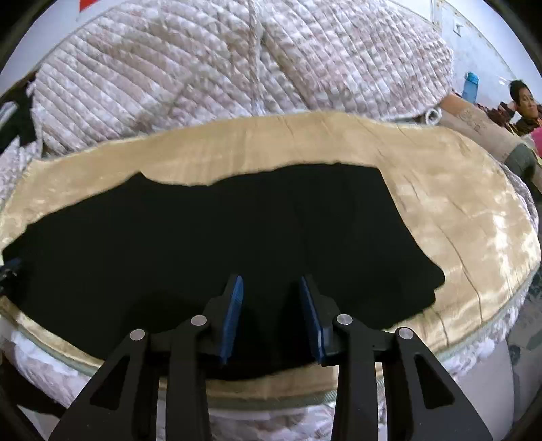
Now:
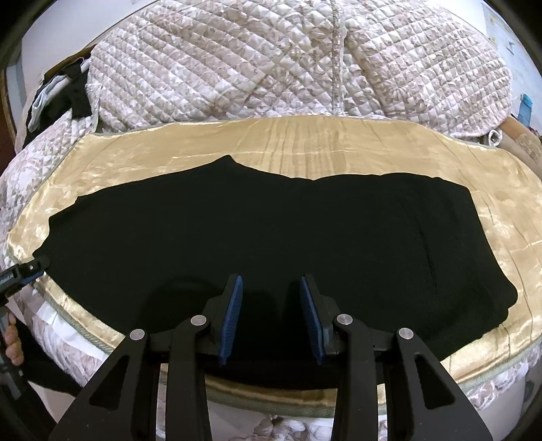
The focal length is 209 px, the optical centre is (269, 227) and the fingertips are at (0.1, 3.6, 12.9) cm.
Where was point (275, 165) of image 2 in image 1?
[180, 174]
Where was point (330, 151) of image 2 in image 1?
[234, 153]
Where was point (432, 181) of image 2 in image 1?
[330, 167]
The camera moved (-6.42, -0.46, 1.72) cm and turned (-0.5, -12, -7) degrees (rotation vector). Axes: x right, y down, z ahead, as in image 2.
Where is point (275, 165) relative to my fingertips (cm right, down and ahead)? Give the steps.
Match in image 1: (180, 174)
Lens distortion: too large to triangulate
Depth ≈ 26.9 cm
Right of the camera ≈ 0.7 cm
Down from the camera ≈ -8.3 cm
Offset = (right, down, depth) - fingertips = (0.7, -8.3, 26.9) - (0.1, 3.6, 12.9) = (0.6, -11.9, 14.0) cm
Between the fingers? no
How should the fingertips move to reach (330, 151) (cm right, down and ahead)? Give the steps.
Match in image 1: (234, 153)
Lens distortion: too large to triangulate
Depth ≈ 27.9 cm
Right of the camera ≈ 8.8 cm
Down from the camera ≈ -11.0 cm
Offset = (right, down, depth) - fingertips = (8.8, -11.0, 27.9) - (0.1, 3.6, 12.9) = (8.7, -14.6, 15.0) cm
Between the fingers? no
